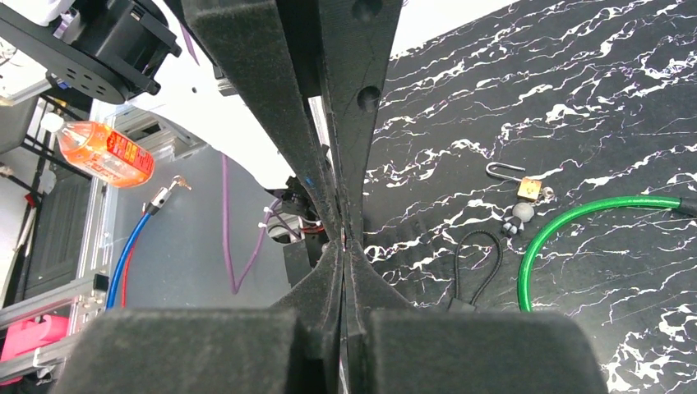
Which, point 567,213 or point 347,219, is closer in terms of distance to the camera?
point 347,219

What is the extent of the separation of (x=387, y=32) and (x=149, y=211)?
0.747 metres

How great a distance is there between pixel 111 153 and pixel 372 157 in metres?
0.505

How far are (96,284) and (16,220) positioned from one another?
2.003m

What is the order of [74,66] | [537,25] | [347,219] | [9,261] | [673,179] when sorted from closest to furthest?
[347,219] → [74,66] → [673,179] → [537,25] → [9,261]

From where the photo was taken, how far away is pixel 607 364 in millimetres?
396

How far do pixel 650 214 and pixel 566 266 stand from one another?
12.2cm

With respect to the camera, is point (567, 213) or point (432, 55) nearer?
point (567, 213)

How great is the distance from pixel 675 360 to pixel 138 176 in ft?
2.983

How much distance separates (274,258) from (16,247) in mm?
2268

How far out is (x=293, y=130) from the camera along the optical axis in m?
0.118

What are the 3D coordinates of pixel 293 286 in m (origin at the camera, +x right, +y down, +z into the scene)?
(-0.087, 0.135, 0.562)

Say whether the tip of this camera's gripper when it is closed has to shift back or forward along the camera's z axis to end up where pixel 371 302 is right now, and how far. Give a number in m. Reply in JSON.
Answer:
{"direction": "back", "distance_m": 0.067}

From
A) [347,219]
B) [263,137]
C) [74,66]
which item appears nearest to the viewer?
[347,219]

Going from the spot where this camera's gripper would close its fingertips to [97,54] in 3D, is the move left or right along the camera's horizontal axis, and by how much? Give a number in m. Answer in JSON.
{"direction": "left", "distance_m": 0.201}

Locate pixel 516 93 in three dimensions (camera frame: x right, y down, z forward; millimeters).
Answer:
(273, -174, 577)

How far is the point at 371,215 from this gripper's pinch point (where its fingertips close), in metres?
0.422

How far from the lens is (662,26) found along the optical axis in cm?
54.5

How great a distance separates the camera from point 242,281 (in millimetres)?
595

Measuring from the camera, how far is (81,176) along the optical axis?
6.768 feet

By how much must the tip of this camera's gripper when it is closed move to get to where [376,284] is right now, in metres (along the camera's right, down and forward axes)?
(0.009, 0.003, -0.055)

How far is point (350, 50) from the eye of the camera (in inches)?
3.96

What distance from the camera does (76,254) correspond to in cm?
188.2

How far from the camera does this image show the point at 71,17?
0.925ft

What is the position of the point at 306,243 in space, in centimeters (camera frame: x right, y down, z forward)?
(-7.0, 7.0, 58.5)

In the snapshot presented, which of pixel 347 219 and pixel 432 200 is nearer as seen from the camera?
pixel 347 219

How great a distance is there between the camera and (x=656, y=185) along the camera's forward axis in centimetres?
45.6
